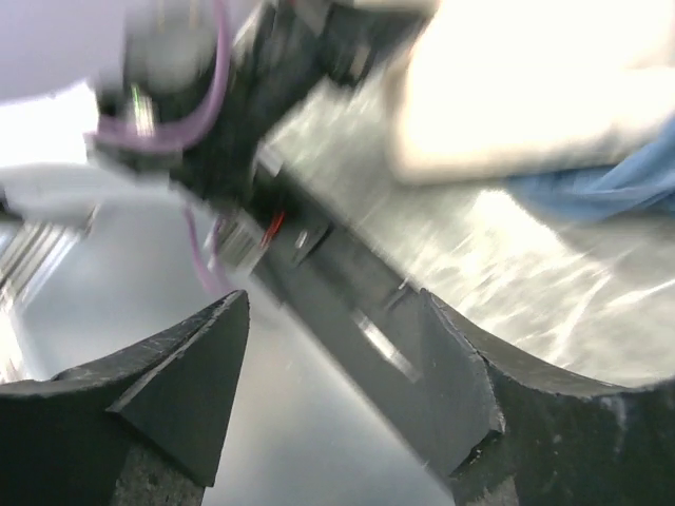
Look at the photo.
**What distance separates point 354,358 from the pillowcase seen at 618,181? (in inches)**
12.1

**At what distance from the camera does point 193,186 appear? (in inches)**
14.4

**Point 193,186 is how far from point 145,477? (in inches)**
12.7

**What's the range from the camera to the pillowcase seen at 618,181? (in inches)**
14.1

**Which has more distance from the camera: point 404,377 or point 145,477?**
point 404,377

